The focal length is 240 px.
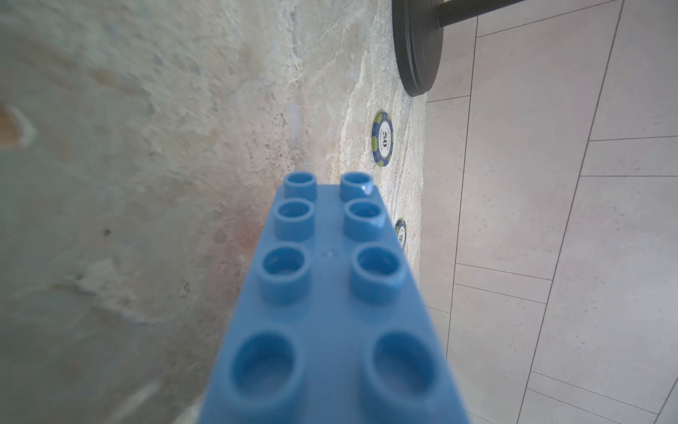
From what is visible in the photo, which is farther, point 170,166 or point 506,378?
point 506,378

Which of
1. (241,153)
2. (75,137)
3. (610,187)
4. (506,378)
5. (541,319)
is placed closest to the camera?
(75,137)

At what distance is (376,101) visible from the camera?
0.532 feet

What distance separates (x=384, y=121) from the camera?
176 millimetres

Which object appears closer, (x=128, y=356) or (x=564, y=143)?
(x=128, y=356)

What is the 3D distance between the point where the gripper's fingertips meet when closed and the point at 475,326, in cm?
43.1

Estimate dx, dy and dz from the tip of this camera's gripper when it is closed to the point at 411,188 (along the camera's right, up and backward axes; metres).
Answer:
(0.086, 0.082, -0.154)

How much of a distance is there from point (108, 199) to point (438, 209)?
43.6 centimetres

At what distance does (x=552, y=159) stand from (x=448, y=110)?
0.151 metres

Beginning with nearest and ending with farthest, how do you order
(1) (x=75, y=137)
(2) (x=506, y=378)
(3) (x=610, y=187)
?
(1) (x=75, y=137) → (3) (x=610, y=187) → (2) (x=506, y=378)

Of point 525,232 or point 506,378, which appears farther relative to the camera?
point 506,378

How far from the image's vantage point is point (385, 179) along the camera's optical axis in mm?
190

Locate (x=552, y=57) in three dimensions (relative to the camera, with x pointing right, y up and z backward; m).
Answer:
(0.282, 0.194, -0.300)

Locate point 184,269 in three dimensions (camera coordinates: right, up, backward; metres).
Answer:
(-0.042, -0.013, -0.069)

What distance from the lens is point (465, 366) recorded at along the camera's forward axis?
45.1 cm

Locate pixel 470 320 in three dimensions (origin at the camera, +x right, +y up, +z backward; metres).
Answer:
(0.250, -0.164, -0.420)

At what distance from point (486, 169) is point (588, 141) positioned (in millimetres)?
110

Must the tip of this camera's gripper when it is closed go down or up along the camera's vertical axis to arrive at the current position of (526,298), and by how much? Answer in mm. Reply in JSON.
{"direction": "down", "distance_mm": 62}

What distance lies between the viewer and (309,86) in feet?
0.351

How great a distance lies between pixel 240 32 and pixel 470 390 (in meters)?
0.610

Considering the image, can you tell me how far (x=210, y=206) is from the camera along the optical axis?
0.242 feet

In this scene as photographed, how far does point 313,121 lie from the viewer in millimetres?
112

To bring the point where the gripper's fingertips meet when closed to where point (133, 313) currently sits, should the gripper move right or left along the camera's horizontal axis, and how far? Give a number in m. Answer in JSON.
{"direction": "left", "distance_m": 0.050}

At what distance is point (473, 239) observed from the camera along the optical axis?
0.395 m

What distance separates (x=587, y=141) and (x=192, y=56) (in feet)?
1.447

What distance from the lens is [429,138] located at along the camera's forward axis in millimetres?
394

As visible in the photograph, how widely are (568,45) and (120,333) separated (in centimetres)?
47.4
